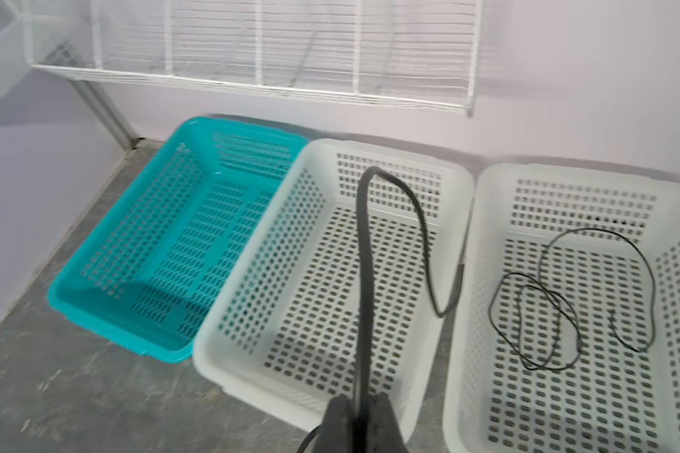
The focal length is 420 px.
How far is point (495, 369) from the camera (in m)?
0.508
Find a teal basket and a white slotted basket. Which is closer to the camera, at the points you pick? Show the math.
Teal basket: at (138, 285), depth ≈ 67.3 cm
White slotted basket: at (632, 440), depth ≈ 45.4 cm
Comparison: 45.4 < 67.3
Closer to the camera: white slotted basket
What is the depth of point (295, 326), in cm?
58.5
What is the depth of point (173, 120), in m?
0.848
